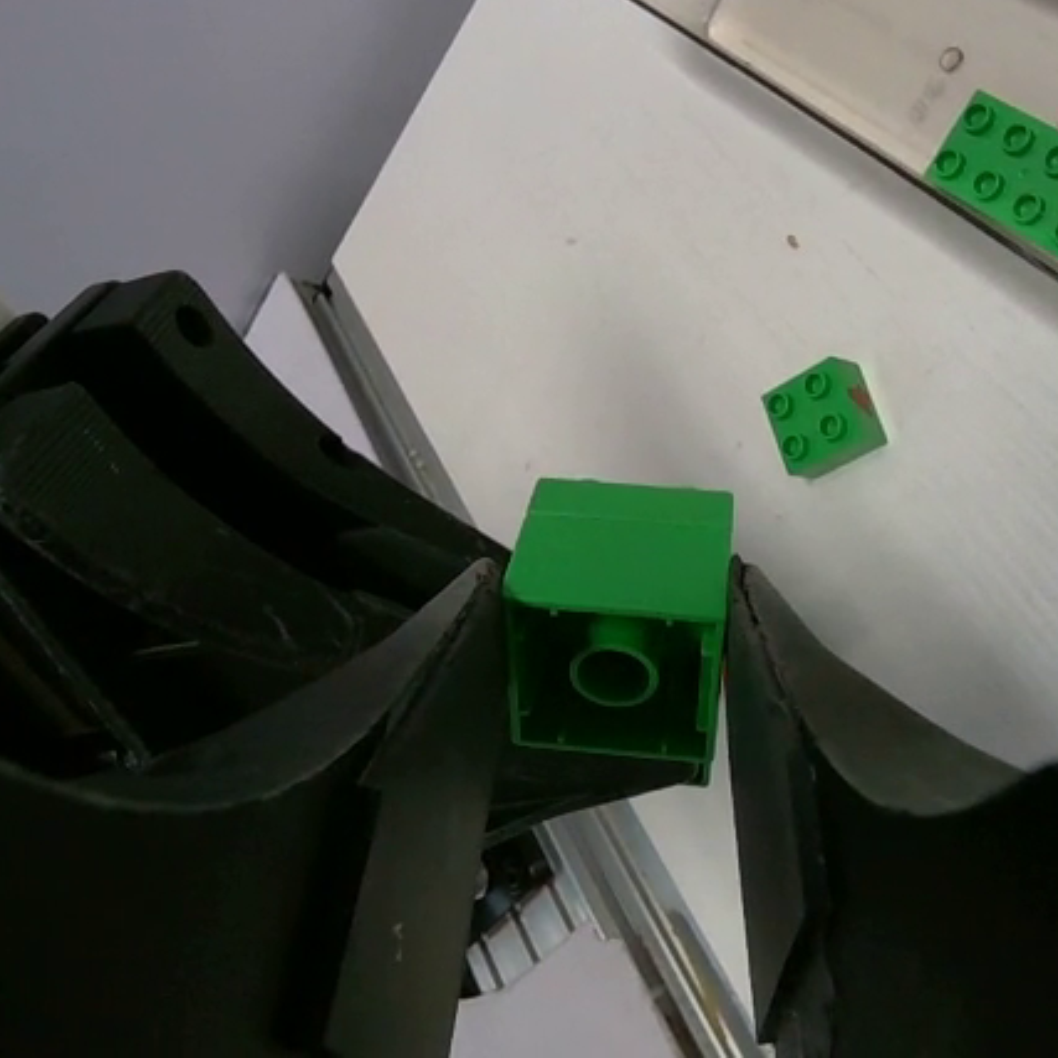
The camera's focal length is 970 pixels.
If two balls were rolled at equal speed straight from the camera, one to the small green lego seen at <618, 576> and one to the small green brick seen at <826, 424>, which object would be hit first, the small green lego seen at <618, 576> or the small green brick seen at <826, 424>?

the small green lego

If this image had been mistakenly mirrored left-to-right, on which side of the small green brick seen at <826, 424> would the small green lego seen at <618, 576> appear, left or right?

right

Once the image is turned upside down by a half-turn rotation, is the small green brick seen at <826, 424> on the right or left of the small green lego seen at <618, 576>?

left

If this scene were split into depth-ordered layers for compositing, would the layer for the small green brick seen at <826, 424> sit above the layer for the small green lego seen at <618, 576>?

no

